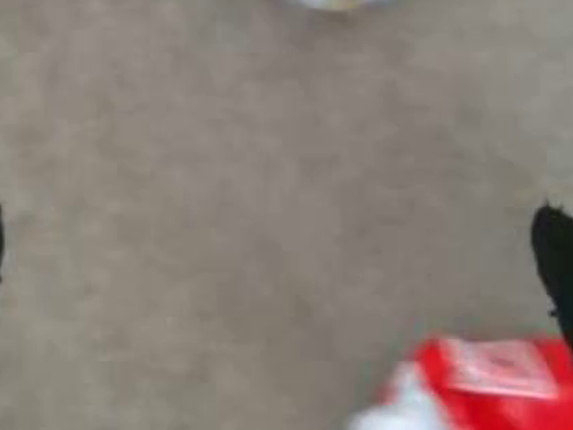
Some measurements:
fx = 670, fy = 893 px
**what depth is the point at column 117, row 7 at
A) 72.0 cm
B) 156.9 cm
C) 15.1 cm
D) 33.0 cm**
D

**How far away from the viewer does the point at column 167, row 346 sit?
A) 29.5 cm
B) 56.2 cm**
A

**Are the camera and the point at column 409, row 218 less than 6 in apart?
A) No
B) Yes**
A

